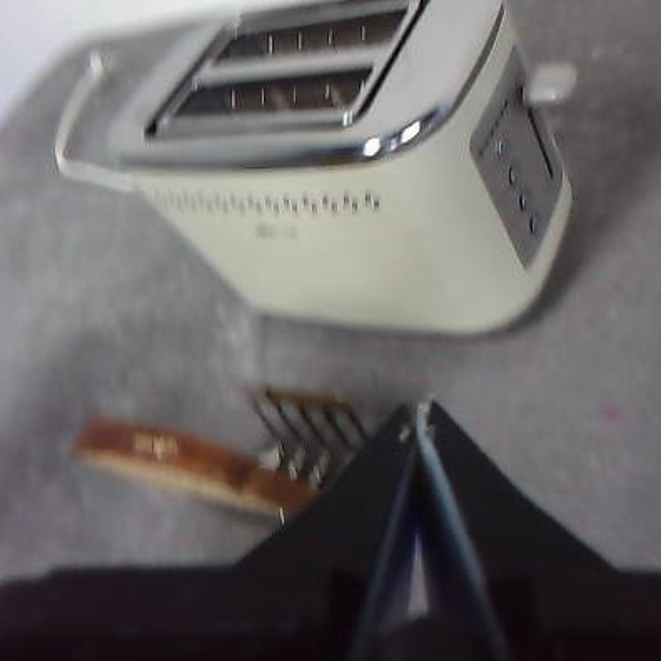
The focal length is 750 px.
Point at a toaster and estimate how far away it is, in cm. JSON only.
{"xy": [356, 231], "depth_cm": 40.9}
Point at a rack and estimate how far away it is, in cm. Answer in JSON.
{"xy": [309, 424], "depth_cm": 47.6}
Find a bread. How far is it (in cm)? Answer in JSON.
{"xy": [179, 459], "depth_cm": 33.7}
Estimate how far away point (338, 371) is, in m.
0.52
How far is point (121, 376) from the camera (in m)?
0.61
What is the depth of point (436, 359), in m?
0.49
